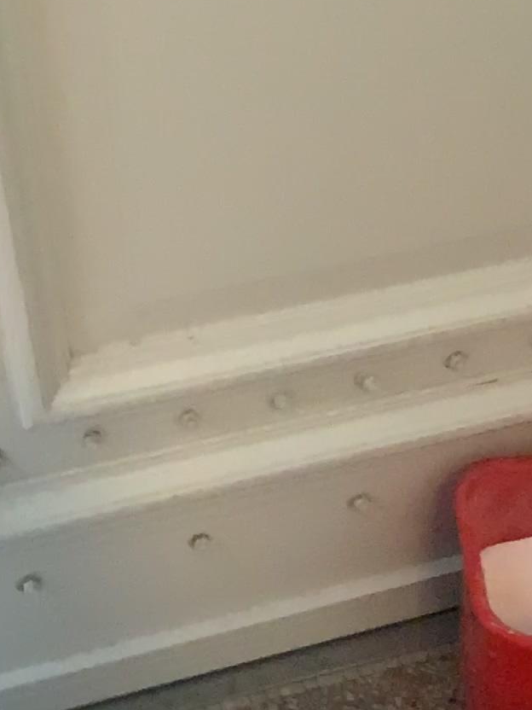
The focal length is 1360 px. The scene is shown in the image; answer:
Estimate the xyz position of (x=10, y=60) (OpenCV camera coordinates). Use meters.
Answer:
(-0.18, -0.20, 0.99)

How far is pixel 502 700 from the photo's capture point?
4.31 feet

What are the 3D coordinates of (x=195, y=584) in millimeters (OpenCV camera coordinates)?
(-74, 242, 1417)

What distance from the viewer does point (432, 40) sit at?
1.08m

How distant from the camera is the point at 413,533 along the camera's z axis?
1470 millimetres

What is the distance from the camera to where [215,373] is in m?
1.22

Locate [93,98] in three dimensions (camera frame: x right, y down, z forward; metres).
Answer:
(-0.13, -0.19, 1.03)

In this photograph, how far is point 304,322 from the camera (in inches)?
48.2

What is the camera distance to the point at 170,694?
1.46 metres

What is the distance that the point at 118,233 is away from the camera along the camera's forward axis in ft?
3.66

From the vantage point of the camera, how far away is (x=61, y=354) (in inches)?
46.4

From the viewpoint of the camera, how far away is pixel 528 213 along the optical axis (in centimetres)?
123
